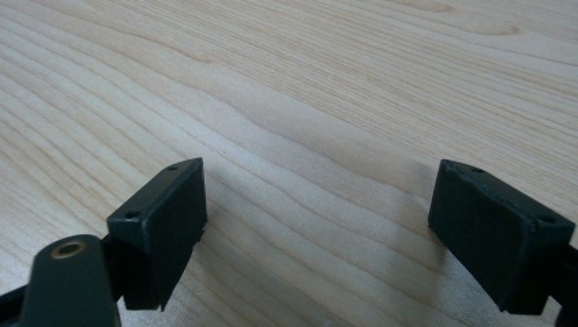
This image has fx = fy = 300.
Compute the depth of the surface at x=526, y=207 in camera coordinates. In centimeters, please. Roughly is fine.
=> Around 6 cm.
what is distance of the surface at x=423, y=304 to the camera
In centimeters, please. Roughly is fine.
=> Looks like 9 cm.
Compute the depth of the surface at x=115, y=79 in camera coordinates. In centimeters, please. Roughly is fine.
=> Maybe 13 cm.
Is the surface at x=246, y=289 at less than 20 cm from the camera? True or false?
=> True.
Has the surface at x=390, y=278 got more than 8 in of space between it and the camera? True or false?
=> False.
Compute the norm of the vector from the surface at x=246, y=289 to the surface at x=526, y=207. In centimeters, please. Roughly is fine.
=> approx 8 cm
